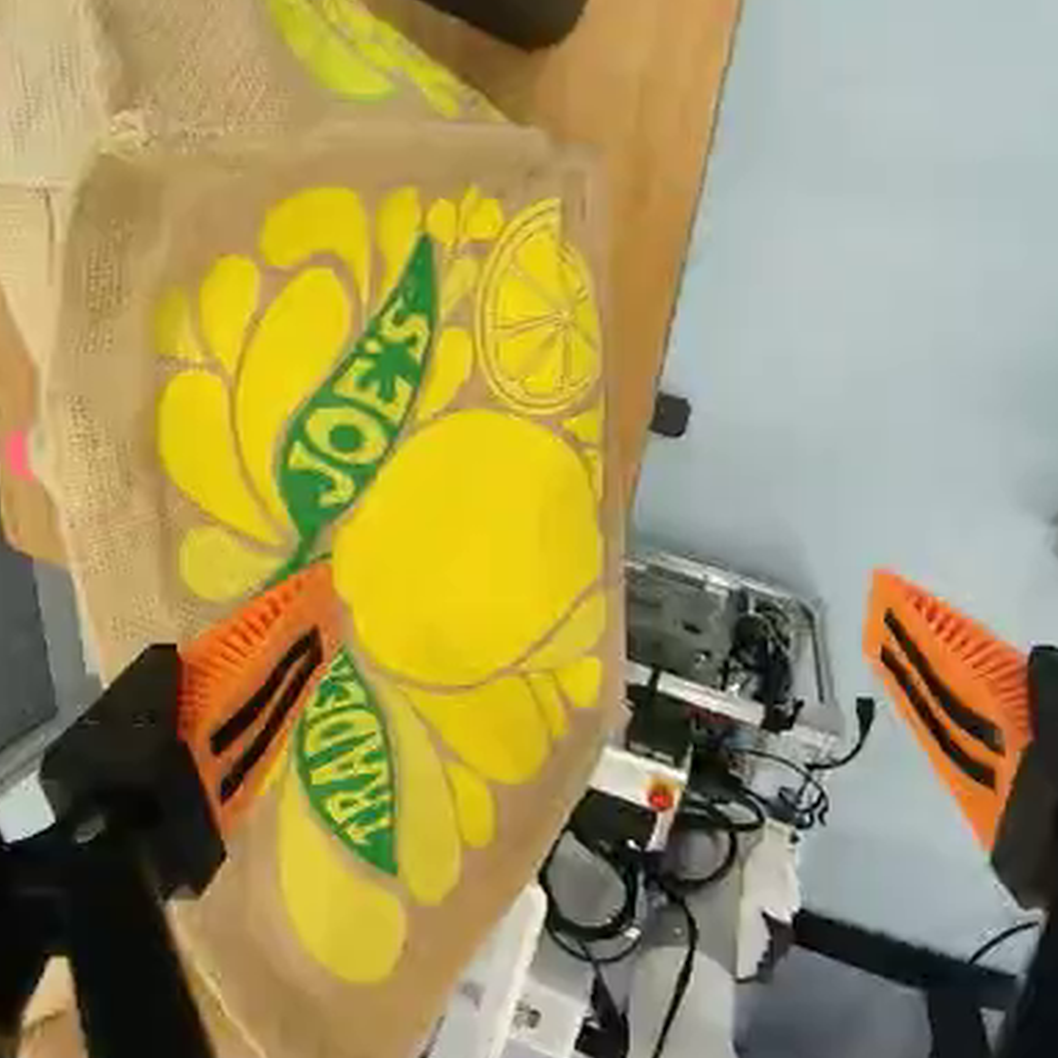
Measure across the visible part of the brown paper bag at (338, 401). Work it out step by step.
Actual size ≈ 27.5 cm
Edges: (51, 491), (600, 320)
Size in the image = √((600 − 51)² + (491 − 320)²) = 575 px
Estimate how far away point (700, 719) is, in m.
0.94
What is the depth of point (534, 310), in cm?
36.1
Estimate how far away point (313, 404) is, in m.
0.28
